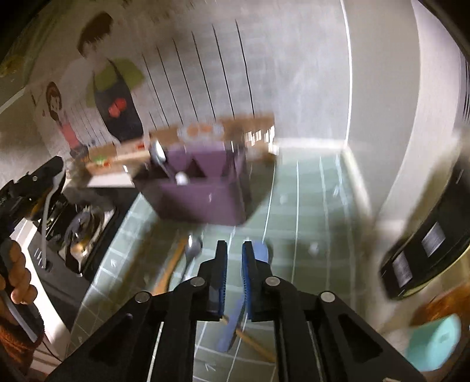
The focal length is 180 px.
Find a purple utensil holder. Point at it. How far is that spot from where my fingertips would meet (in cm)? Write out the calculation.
Where the fingertips would meet: pixel (236, 249), depth ~ 12.9 cm
Purple utensil holder: pixel (216, 195), depth ~ 24.3 cm
Forward = object depth - fingertip depth = 24.3 - 12.9 = 11.4 cm
Right of the fingertips ~ -2.6 cm
Down from the fingertips ~ -4.2 cm
Distance = sqrt(forward**2 + right**2 + down**2) = sqrt(11.4**2 + (-2.6)**2 + (-4.2)**2) = 12.4 cm
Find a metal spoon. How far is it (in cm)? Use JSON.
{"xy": [157, 154], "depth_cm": 30.9}
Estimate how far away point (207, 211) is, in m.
0.28
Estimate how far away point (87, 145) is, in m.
0.50
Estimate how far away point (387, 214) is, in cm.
16.5
